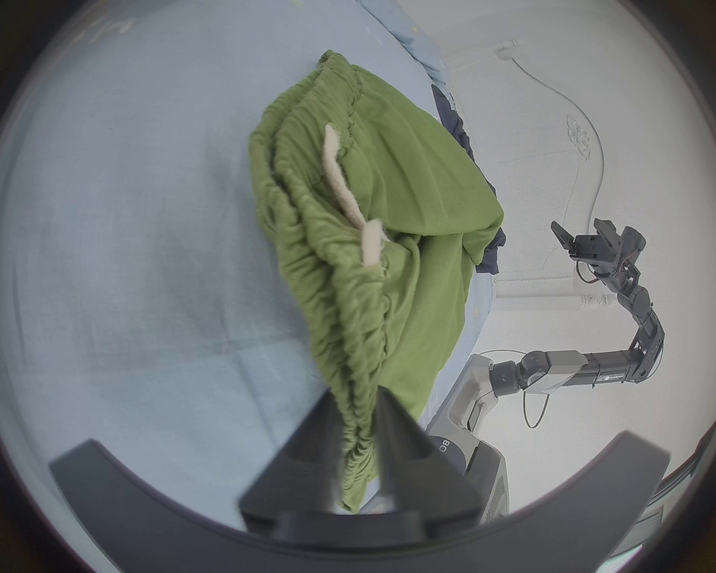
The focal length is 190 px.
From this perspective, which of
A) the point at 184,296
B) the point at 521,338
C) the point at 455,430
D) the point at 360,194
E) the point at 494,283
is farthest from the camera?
the point at 494,283

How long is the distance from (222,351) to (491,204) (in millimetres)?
226

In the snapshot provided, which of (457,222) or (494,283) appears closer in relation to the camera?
(457,222)

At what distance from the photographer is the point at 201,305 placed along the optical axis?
6.5cm

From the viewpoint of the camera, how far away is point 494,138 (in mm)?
644

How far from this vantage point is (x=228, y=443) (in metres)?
0.063

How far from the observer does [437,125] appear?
134 millimetres

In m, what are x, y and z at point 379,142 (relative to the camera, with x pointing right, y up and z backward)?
(0.013, 0.090, -0.104)

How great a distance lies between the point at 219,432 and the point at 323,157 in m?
0.131

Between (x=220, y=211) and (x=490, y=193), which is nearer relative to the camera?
(x=220, y=211)

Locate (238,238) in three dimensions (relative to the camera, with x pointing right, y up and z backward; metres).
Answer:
(-0.054, 0.022, -0.077)

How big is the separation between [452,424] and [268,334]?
306 millimetres

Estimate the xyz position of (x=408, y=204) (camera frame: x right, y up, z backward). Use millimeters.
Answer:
(31, 50, -110)

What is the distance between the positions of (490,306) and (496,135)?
799 mm

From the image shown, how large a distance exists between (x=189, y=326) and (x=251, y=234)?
49mm

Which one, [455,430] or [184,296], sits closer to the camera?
[184,296]

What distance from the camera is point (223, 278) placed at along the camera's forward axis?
0.072 metres

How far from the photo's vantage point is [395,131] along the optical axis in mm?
102

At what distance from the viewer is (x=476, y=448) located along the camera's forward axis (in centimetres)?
18.8

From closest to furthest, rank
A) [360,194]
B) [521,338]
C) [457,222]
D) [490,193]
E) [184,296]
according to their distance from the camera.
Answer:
1. [184,296]
2. [360,194]
3. [457,222]
4. [490,193]
5. [521,338]

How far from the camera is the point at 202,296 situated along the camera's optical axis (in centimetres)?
6.6

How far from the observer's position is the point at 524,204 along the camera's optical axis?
62.9 centimetres

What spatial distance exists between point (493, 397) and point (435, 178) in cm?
49.7
